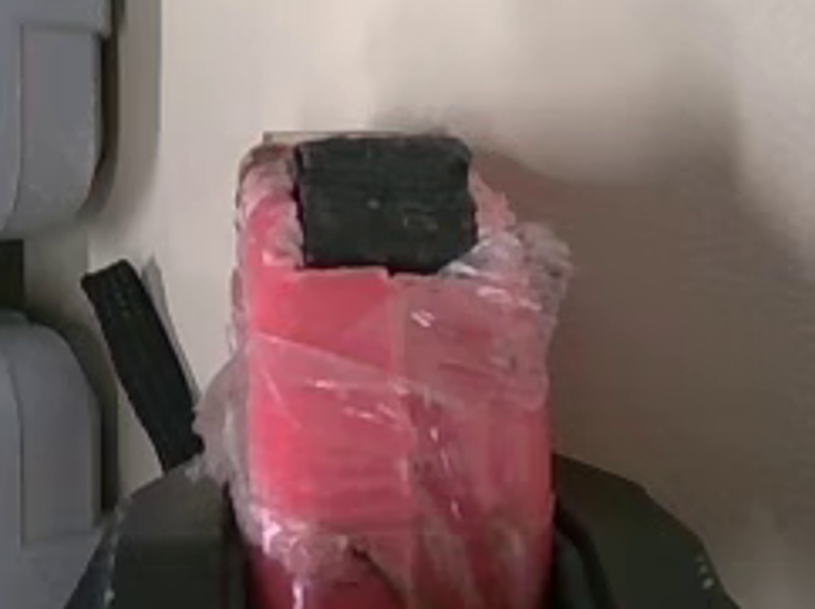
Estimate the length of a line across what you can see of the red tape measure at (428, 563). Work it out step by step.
Physical size ≈ 1.7 cm
Endpoints: (250, 553), (546, 570)
Apparent size = sqrt((546 - 250)^2 + (570 - 553)^2) = 296 px
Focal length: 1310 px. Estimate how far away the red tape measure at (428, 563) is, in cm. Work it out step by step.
Depth = focal length * physical size / apparent size = 1310 * 1.7 / 296 = 7.5 cm
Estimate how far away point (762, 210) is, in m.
0.09
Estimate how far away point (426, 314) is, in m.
0.08
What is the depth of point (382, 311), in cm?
7.6
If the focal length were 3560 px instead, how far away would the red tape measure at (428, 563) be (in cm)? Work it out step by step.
Depth = focal length * physical size / apparent size = 3560 * 1.7 / 296 = 20.4 cm
